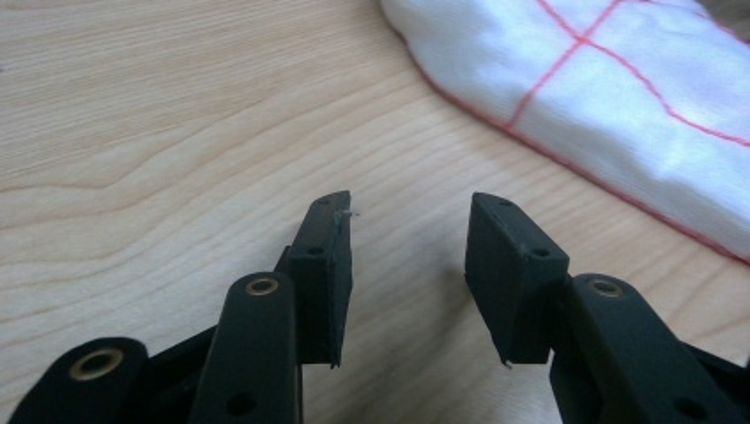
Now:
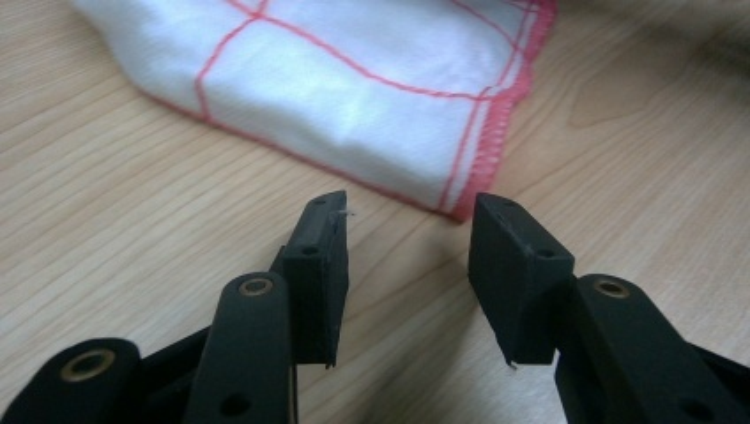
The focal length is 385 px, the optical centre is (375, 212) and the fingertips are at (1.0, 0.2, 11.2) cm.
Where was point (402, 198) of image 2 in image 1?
[703, 239]
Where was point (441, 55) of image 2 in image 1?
out of view
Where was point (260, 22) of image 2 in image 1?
[587, 47]
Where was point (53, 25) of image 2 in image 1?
[344, 16]
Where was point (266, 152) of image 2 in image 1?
[559, 169]
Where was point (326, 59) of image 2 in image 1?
[647, 93]
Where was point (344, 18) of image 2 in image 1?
[670, 56]
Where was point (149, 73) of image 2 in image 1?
[473, 77]
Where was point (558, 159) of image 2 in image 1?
out of view
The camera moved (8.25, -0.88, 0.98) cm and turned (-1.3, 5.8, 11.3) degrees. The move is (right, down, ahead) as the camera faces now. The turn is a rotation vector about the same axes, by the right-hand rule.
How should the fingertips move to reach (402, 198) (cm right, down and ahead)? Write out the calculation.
In image 1: (703, 239)
Lens distortion: small
With the camera's turn undone = (703, 239) rotated by (1.3, -5.8, -11.3) degrees = (639, 172)
Disparity in x = 639 - 402 = 237 px
Pixels from centre = 639 - 375 = 264 px
Depth = (focal length * move right - pixels from centre * move ahead) / disparity = (385 * 8.25 - 264 * 0.98) / 237 = (3176.25 - 258.72) / 237 = 2917.53 / 237 = 12.3 cm
Right of the camera = (x - centre x) * depth / focal length = (402 - 375) * 12.3 / 385 = 0.9 cm
Down from the camera = (y - centre y) * depth / focal length = (198 - 212) * 12.3 / 385 = -0.4 cm
Offset = (right, down, depth) - fingertips = (0.9, -0.4, 12.3) - (1.0, 0.2, 11.2) = (-0.1, -0.6, 1.1) cm
Is that point where the fingertips would close? maybe
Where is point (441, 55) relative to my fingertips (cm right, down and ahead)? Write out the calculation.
In image 1: out of view, so can't triangulate
Estimated depth: about 13.1 cm
Right of the camera = (x - centre x) * depth / focal length = (441 - 375) * 13.1 / 385 = 2.2 cm
Down from the camera = (y - centre y) * depth / focal length = (55 - 212) * 13.1 / 385 = -5.3 cm
Offset = (right, down, depth) - fingertips = (2.2, -5.3, 13.1) - (1.0, 0.2, 11.2) = (1.2, -5.5, 1.9) cm
Is that point where the fingertips would close? no
